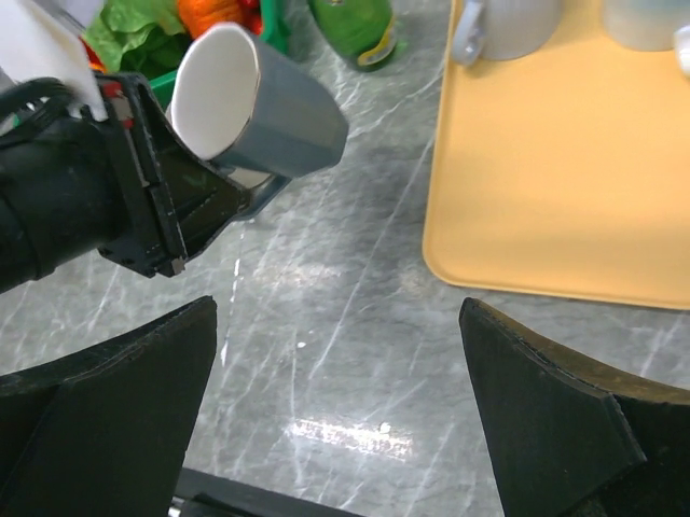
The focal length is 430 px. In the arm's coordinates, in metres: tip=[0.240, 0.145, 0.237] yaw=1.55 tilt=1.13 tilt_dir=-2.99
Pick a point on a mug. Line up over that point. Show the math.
Mug: at (497, 29)
Spot straight below the gripper: (447, 335)
Offset right in the picture ≈ 0.062 m
Offset up in the picture ≈ 0.247 m
Picture right, in the arm's axes = (cos(yaw), sin(yaw)) = (cos(1.55), sin(1.55)) = (0.021, 1.000)
Picture up, in the arm's axes = (-sin(yaw), cos(yaw)) = (-1.000, 0.021)
Move = offset right * picture right + offset up * picture up = 0.062 * (0.021, 1.000) + 0.247 * (-1.000, 0.021) = (-0.246, 0.067) m
New position = tip + move = (0.240, 0.145) + (-0.246, 0.067) = (-0.006, 0.212) m
Length of the move = sqrt((-0.246)^2 + 0.067^2) = 0.255 m
Already lined up (within 0.02 m)? 0.255 >= 0.02, so no
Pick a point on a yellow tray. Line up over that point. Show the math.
Yellow tray: at (559, 194)
Spot straight below the gripper: (447, 335)
Offset right in the picture ≈ 0.097 m
Offset up in the picture ≈ 0.112 m
Picture right, in the arm's axes = (cos(yaw), sin(yaw)) = (cos(1.55), sin(1.55)) = (0.021, 1.000)
Picture up, in the arm's axes = (-sin(yaw), cos(yaw)) = (-1.000, 0.021)
Move = offset right * picture right + offset up * picture up = 0.097 * (0.021, 1.000) + 0.112 * (-1.000, 0.021) = (-0.110, 0.099) m
New position = tip + move = (0.240, 0.145) + (-0.110, 0.099) = (0.130, 0.244) m
Length of the move = sqrt((-0.110)^2 + 0.099^2) = 0.148 m
Already lined up (within 0.02 m)? 0.148 >= 0.02, so no
